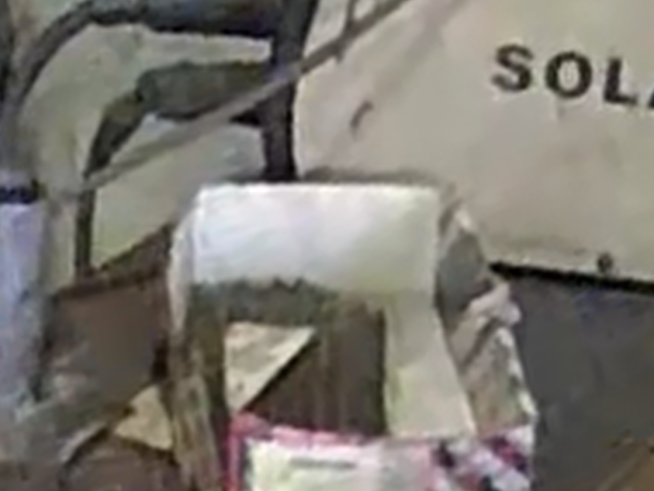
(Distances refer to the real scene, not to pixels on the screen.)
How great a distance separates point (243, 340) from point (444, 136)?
0.16 metres

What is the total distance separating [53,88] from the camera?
1.15 m

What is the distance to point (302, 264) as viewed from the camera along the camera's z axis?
1.01m

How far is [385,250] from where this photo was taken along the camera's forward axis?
1.01 metres

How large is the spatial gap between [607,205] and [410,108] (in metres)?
0.11

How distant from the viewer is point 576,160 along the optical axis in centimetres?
102.6

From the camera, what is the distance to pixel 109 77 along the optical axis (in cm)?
114.6

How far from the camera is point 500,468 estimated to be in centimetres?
81.4

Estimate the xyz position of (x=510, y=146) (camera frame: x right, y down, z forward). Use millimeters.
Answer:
(91, -49, 1024)

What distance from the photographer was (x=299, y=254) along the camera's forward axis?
3.306 ft

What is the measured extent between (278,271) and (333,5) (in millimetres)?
132

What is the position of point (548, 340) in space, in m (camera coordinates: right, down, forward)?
(0.111, 0.048, 1.032)

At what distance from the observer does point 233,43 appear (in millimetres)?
1132

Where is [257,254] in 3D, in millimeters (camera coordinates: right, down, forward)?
(-33, 4, 1004)

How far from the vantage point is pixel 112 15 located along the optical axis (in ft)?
3.71

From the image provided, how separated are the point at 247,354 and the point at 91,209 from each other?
0.20 meters
